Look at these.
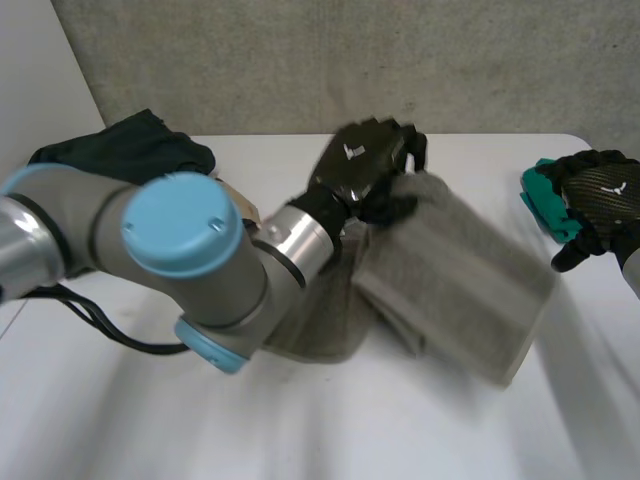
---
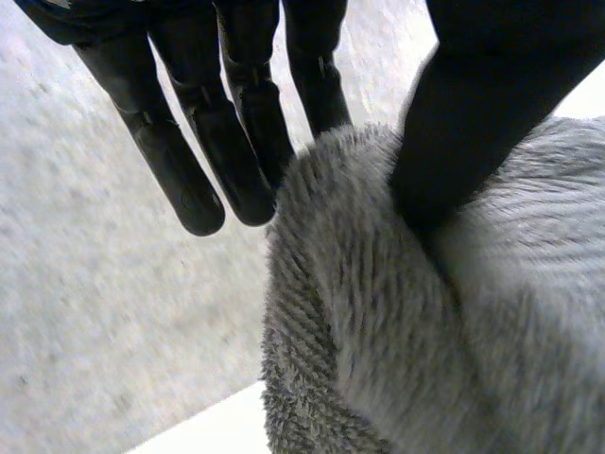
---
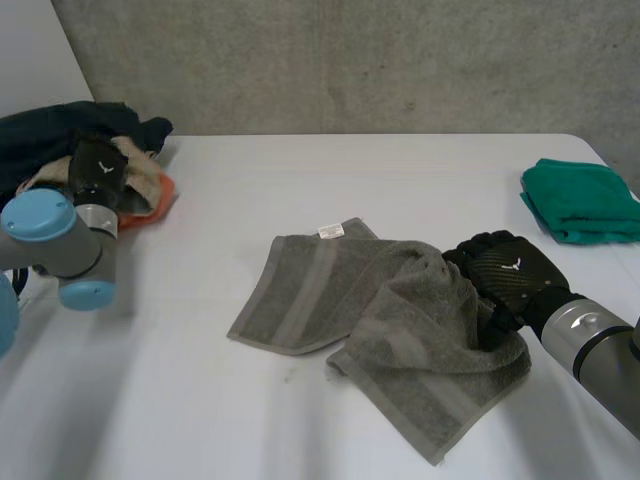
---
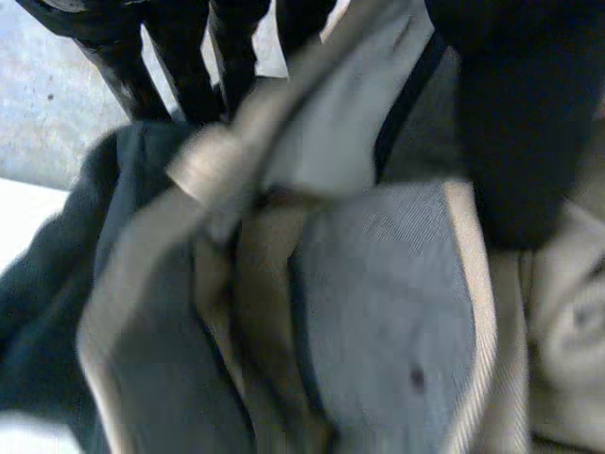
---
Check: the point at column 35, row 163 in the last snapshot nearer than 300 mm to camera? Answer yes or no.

No.

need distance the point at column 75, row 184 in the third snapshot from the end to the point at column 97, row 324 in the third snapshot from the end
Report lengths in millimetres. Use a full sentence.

Measured point to point, the point at column 75, row 184 in the third snapshot from the end and the point at column 97, row 324 in the third snapshot from the end are 221 mm apart.

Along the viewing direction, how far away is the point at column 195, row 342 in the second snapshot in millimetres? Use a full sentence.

The point at column 195, row 342 in the second snapshot appears at a camera distance of 663 mm.

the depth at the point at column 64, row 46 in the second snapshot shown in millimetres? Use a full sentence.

In camera coordinates, the point at column 64, row 46 in the second snapshot shown has a depth of 612 mm.

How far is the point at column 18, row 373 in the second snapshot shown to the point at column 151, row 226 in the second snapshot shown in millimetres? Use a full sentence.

The distance from the point at column 18, row 373 in the second snapshot shown to the point at column 151, row 226 in the second snapshot shown is 279 mm.

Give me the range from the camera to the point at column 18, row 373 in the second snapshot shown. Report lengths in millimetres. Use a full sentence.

In camera coordinates, the point at column 18, row 373 in the second snapshot shown has a depth of 481 mm.

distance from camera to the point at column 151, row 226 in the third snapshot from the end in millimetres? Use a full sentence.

Measured from the camera, the point at column 151, row 226 in the third snapshot from the end is 653 mm away.

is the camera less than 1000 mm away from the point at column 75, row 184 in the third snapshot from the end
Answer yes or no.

Yes.

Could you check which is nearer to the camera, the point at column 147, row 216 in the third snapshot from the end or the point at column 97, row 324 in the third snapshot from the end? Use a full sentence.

Of the point at column 147, row 216 in the third snapshot from the end and the point at column 97, row 324 in the third snapshot from the end, nearest the camera position is the point at column 97, row 324 in the third snapshot from the end.

